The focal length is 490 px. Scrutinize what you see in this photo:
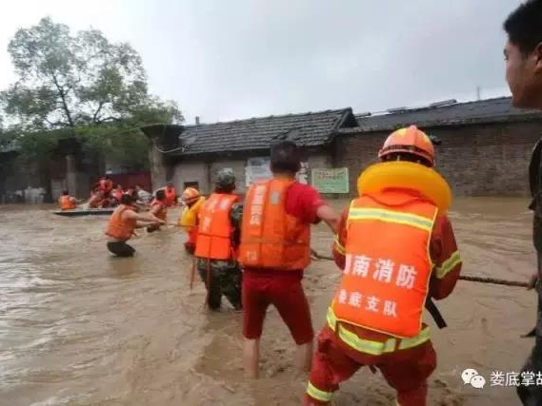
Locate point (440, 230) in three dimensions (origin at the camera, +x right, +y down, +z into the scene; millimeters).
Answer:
(738, 120, 2154)

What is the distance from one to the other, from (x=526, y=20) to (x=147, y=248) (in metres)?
10.2

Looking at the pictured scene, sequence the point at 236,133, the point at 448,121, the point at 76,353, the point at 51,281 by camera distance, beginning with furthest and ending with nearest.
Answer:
1. the point at 236,133
2. the point at 448,121
3. the point at 51,281
4. the point at 76,353

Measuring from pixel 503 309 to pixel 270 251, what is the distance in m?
3.12

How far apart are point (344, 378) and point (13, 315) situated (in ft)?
17.5

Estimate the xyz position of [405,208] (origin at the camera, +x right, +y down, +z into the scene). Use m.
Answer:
(0.58, 0.02, 2.15)

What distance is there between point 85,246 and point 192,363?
8.59m

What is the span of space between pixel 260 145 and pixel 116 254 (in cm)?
1014

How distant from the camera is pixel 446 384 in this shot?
141 inches

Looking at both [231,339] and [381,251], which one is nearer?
[381,251]

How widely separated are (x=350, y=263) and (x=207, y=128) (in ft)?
67.8

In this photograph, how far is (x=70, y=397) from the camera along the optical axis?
12.2ft

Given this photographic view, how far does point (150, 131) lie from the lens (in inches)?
831

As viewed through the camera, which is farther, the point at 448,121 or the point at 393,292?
the point at 448,121

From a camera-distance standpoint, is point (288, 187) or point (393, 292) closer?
point (393, 292)

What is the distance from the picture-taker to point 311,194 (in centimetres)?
339

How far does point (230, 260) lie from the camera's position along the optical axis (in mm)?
5324

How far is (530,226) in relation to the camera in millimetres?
10080

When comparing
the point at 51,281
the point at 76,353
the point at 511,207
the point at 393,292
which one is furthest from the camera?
the point at 511,207

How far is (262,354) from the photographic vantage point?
435 cm

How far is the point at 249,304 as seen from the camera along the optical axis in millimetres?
3518

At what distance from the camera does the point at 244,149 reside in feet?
63.6

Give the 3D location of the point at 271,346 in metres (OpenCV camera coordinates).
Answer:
(0.00, 1.33, 4.56)
